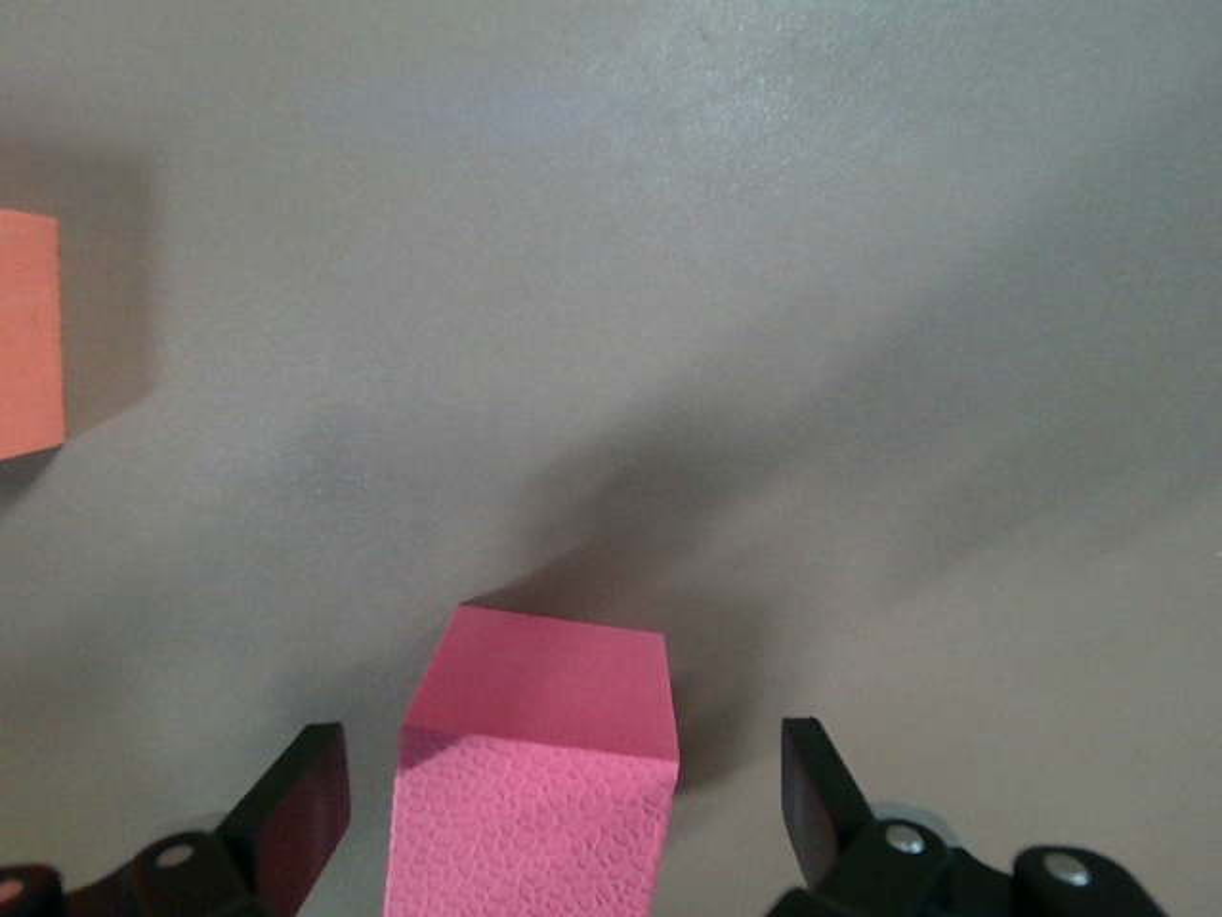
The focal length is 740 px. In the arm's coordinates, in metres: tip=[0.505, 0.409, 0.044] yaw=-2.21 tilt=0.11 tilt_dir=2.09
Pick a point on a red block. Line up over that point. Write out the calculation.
Red block: pixel (545, 767)
Where the gripper would land: (566, 730)
Gap right in the image ≈ -0.002 m
Gap up in the image ≈ 0.003 m
Image right, in the arm's axes = (cos(yaw), sin(yaw)) = (cos(-2.21), sin(-2.21)) = (-0.597, -0.803)
Image up, in the arm's axes = (-sin(yaw), cos(yaw)) = (0.803, -0.597)
Move = gap right × image right + gap up × image up = -0.002 × (-0.597, -0.803) + 0.003 × (0.803, -0.597) = (0.004, 0.000) m
Goal = tip + move = (0.505, 0.409) + (0.004, 0.000) = (0.509, 0.409) m
Distance to move = √(0.004² + 0.000²) = 0.004 m
Lined up already (within 0.02 m)? 0.004 < 0.02, so yes
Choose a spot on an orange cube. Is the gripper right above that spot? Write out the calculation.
Orange cube: pixel (23, 337)
Where the gripper would land: (566, 730)
Gap right in the image ≈ -0.137 m
Gap up in the image ≈ 0.087 m
Image right, in the arm's axes = (cos(yaw), sin(yaw)) = (cos(-2.21), sin(-2.21)) = (-0.597, -0.803)
Image up, in the arm's axes = (-sin(yaw), cos(yaw)) = (0.803, -0.597)
Move = gap right × image right + gap up × image up = -0.137 × (-0.597, -0.803) + 0.087 × (0.803, -0.597) = (0.152, 0.058) m
Goal = tip + move = (0.505, 0.409) + (0.152, 0.058) = (0.657, 0.467) m
Distance to move = √(0.152² + 0.058²) = 0.163 m
Lined up (within 0.02 m)? 0.163 ≥ 0.02, so no
